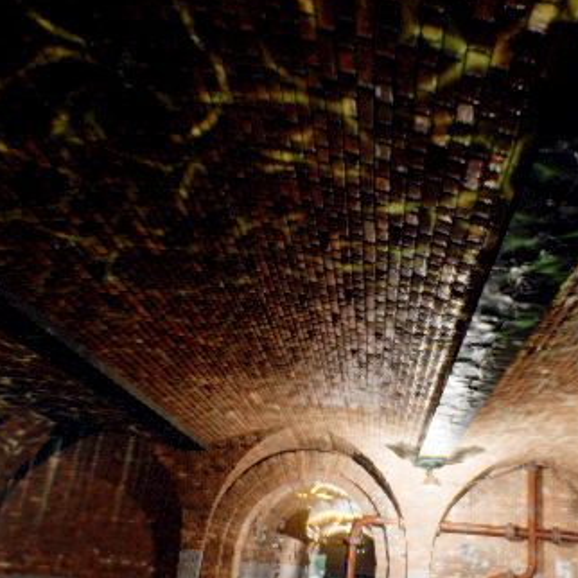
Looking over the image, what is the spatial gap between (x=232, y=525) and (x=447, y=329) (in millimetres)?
9108

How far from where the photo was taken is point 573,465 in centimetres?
1131

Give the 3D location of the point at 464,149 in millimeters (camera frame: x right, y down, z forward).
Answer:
(1057, -805, 3473)

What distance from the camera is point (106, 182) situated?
4.79 m

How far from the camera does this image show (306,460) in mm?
12965

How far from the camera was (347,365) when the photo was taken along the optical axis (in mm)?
7599

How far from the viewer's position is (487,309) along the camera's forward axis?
4719 mm

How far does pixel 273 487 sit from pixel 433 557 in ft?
13.0

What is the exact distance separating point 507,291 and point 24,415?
11.4m

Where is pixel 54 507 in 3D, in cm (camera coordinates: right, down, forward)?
(-532, 510, 1343)

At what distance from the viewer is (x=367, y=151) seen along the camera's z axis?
3.84 m

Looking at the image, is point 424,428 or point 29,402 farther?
point 29,402

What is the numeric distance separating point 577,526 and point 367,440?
529 centimetres

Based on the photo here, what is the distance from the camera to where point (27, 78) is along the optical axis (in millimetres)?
3945

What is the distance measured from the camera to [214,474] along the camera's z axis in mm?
12587

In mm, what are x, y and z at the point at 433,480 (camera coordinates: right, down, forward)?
(2798, 3705, 10407)

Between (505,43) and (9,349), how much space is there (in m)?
8.04

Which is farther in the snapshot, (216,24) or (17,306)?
(17,306)

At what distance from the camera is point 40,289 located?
619cm

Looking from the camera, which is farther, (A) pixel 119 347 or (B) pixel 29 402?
(B) pixel 29 402

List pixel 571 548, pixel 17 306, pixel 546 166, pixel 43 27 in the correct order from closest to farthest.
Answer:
pixel 546 166, pixel 43 27, pixel 17 306, pixel 571 548

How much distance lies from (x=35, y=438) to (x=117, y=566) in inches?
136

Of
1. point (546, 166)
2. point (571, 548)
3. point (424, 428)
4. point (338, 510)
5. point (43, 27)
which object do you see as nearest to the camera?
point (546, 166)
